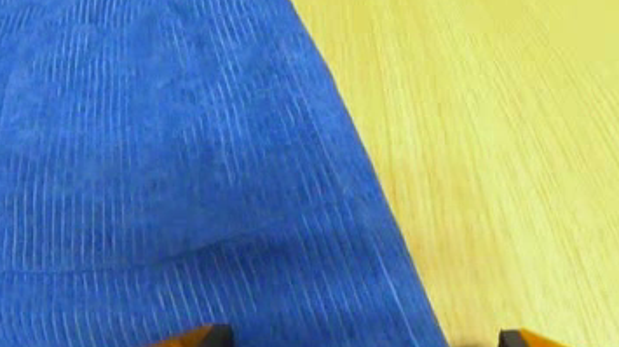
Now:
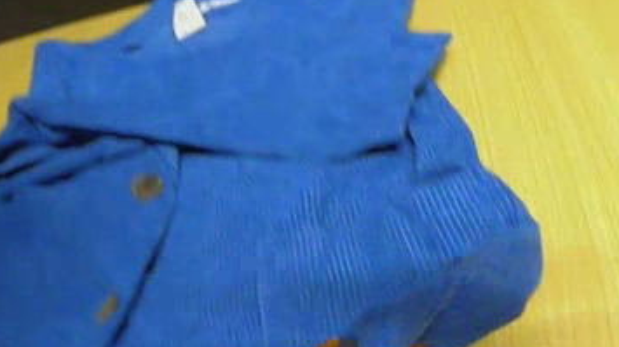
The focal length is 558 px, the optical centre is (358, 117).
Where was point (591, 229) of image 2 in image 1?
[383, 65]
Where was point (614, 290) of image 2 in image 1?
[396, 105]
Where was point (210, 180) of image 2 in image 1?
out of view
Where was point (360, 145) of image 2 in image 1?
out of view
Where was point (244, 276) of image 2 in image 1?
[1, 70]
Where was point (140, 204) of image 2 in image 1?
out of view
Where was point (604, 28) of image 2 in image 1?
out of view
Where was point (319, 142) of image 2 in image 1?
out of view
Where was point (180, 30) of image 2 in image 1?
out of view
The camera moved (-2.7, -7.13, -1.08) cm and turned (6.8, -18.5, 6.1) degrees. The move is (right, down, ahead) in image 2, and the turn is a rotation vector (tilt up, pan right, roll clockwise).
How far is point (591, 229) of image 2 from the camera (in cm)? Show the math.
Same point in image 1: (383, 65)
Lens distortion: too large to triangulate
Depth ≈ 24.8 cm
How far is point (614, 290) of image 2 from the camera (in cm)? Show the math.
Same point in image 1: (396, 105)
Lens distortion: too large to triangulate
Depth ≈ 21.7 cm
